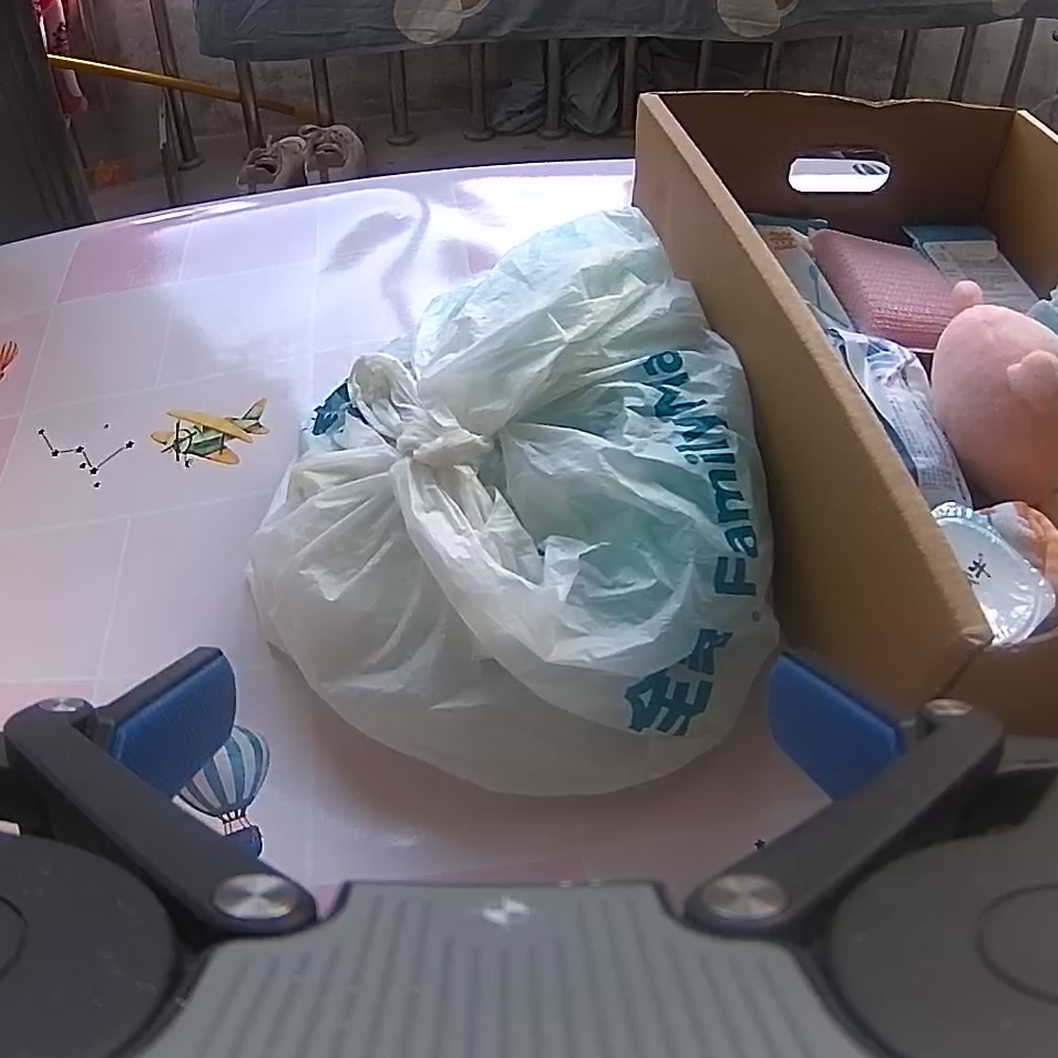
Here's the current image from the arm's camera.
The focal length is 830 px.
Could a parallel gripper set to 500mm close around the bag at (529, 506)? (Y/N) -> Y
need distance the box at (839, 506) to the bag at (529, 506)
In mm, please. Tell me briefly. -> About 108mm.
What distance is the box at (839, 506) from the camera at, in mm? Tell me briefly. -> Roughly 268mm from the viewpoint.
